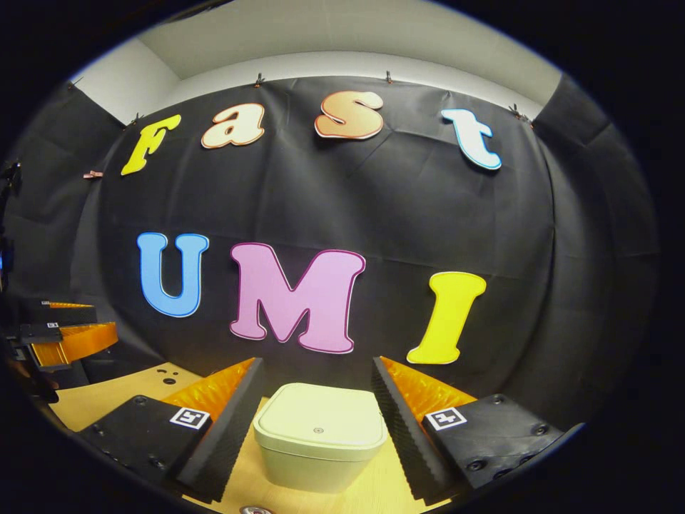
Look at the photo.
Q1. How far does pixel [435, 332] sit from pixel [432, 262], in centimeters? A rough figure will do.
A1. I'd say 20 cm.

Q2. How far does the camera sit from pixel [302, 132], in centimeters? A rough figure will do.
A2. Approximately 55 cm.

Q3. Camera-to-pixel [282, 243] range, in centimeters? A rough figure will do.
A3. Depth: 55 cm.

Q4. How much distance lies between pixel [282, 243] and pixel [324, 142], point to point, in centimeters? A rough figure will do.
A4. About 33 cm, straight-line.

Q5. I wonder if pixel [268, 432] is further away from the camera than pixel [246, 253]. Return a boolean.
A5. False

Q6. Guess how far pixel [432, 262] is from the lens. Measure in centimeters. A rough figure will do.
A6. Roughly 53 cm.

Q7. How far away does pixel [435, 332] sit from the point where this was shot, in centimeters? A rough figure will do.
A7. Around 53 cm.

